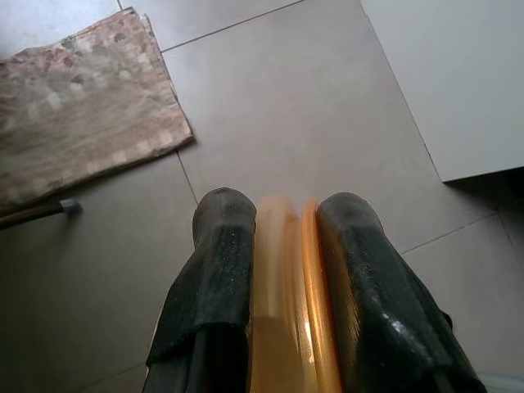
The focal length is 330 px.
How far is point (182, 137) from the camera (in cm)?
69.3
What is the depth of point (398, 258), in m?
0.068
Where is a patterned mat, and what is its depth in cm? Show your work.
Pixel: (83, 97)
Opposite edges: (46, 46), (97, 175)
Apparent size = √((97 − 46)² + (175 − 46)²) = 139 px
Real size ≈ 30.5 cm
Depth = focal length × real size / apparent size = 330 × 30.5 / 139 = 72.4 cm
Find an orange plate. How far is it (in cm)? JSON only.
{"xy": [286, 286], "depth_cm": 7.9}
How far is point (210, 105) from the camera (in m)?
0.710
